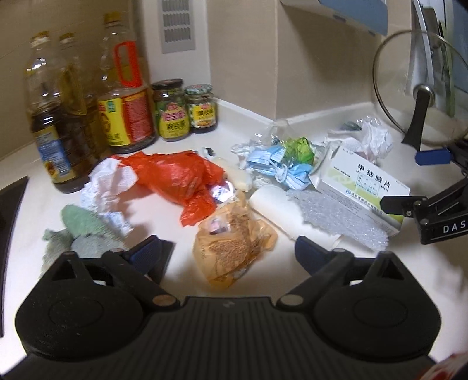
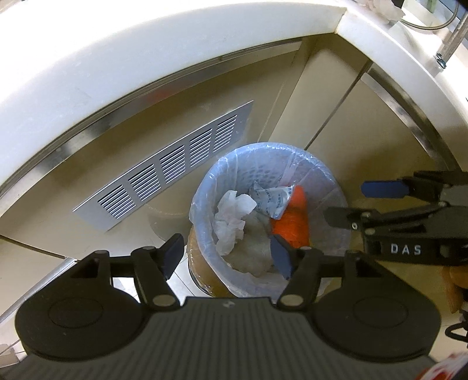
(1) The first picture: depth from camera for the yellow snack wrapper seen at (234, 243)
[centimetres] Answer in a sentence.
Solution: Along the camera's viewing axis, the yellow snack wrapper seen at (234, 243) is 18.0 centimetres out.
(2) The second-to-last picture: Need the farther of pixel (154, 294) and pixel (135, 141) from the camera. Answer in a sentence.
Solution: Of the pair pixel (154, 294) and pixel (135, 141), the one farther out is pixel (135, 141).
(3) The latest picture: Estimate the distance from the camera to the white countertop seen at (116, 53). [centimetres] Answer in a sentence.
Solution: The white countertop seen at (116, 53) sits 7.2 centimetres from the camera.
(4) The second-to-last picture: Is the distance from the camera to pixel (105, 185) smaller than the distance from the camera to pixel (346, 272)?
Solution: Nope.
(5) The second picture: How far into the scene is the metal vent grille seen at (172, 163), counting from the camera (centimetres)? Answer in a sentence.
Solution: The z-distance from the camera to the metal vent grille seen at (172, 163) is 24.0 centimetres.
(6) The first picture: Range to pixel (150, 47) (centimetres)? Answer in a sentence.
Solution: The estimated depth of pixel (150, 47) from the camera is 37.4 centimetres.
